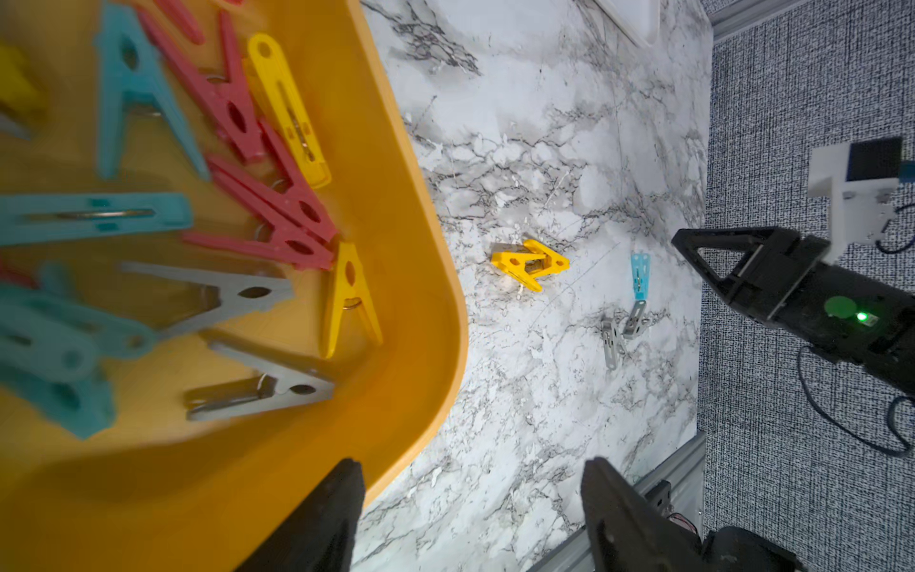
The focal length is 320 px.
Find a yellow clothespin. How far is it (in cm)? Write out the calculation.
Pixel: (271, 82)
Edges: (269, 118), (303, 104)
Span in pixels = sqrt((303 - 269)**2 + (118 - 104)**2) = 37 px
Physical span ~ 1.5 cm
Distance = focal length * physical span / span in pixels = 320 * 1.5 / 37 = 13.0 cm
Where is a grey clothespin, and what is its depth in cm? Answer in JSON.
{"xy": [249, 294], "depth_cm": 13.5}
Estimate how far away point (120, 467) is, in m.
0.119
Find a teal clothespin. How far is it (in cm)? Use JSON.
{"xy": [131, 80], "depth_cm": 10.9}
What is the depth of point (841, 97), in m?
0.481
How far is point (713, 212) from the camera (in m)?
0.591
